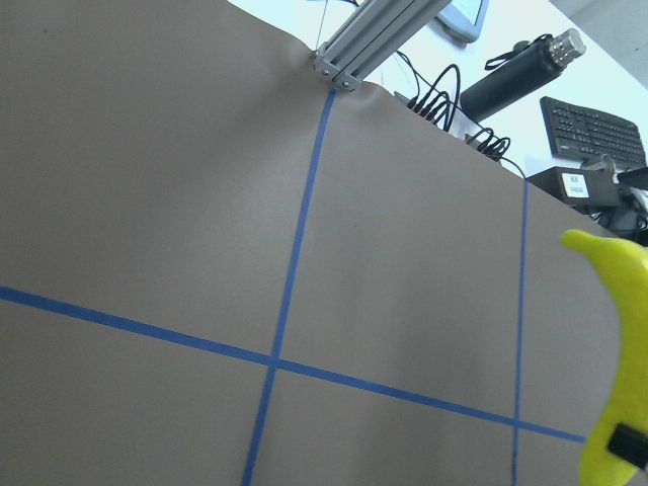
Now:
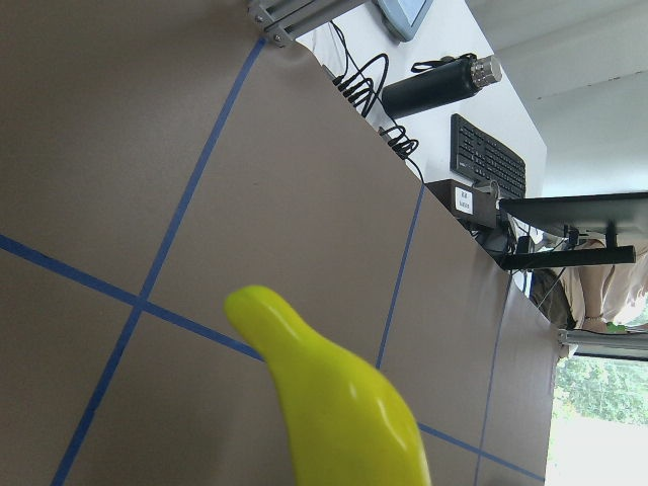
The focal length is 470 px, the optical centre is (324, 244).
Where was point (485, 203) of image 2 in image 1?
[600, 181]
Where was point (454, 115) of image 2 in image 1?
[542, 99]
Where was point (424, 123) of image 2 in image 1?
[512, 117]
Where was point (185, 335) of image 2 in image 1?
[320, 385]
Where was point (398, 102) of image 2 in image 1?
[479, 104]
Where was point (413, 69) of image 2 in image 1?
[487, 67]
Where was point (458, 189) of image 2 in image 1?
[565, 175]
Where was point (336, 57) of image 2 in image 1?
[406, 81]
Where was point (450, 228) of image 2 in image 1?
[566, 218]
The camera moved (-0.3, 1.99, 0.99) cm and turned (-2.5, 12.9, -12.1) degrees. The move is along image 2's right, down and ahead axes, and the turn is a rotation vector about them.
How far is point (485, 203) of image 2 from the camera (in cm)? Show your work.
In image 1: (600, 181)
Lens distortion: small
Corrected for the turn = (600, 181) rotated by (2.5, -12.9, 12.1) degrees = (482, 211)
Disparity in y = 211 - 203 = 8 px, too small to triangulate
Estimated depth ≈ 112.7 cm
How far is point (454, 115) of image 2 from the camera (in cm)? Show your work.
In image 1: (542, 99)
Lens distortion: small
Corrected for the turn = (542, 99) rotated by (2.5, -12.9, 12.1) degrees = (451, 124)
Disparity in y = 124 - 115 = 9 px, too small to triangulate
Estimated depth ≈ 115.6 cm
